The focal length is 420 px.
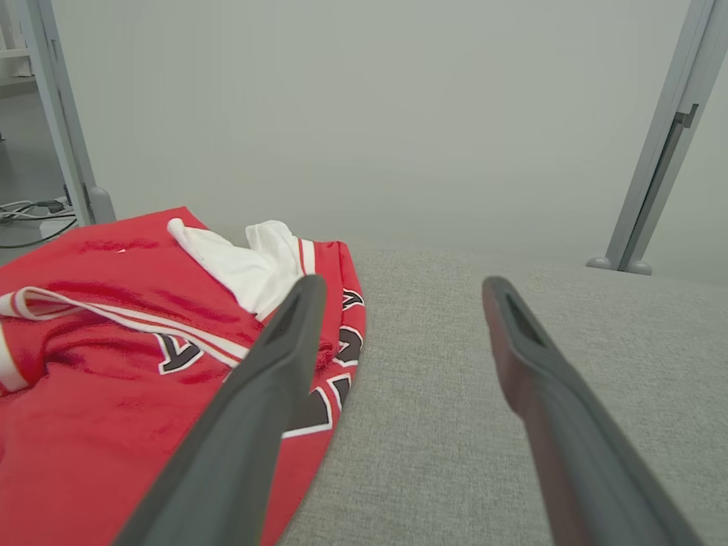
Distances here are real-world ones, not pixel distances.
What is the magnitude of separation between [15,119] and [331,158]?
88.26 inches

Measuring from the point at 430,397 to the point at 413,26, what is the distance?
1.740 ft

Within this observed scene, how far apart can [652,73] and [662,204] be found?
0.660 feet

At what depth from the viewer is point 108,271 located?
282mm

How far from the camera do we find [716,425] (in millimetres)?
222

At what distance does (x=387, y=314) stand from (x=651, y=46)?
0.525 meters

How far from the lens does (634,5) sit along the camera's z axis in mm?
483

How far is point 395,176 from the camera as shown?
687mm

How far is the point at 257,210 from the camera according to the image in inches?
31.09

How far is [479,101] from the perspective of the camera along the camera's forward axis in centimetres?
59.3

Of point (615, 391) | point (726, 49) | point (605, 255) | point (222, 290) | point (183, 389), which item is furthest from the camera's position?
point (605, 255)

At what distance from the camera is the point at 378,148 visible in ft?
2.203

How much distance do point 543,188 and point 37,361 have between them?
0.626 meters

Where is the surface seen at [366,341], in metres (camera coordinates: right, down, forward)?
(0.003, 0.047, 0.294)

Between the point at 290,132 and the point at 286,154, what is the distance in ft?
0.124

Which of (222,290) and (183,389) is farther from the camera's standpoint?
(222,290)

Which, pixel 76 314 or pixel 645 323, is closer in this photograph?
pixel 76 314

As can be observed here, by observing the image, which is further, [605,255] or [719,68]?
[605,255]

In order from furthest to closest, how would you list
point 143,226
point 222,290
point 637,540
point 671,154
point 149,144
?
point 149,144 > point 671,154 > point 143,226 > point 222,290 > point 637,540

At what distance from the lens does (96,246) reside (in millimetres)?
335

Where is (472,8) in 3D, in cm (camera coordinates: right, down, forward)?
(14.7, -35.9, 53.9)

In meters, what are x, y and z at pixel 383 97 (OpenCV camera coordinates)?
(0.030, -0.266, 0.630)

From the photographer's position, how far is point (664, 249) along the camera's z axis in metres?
0.630
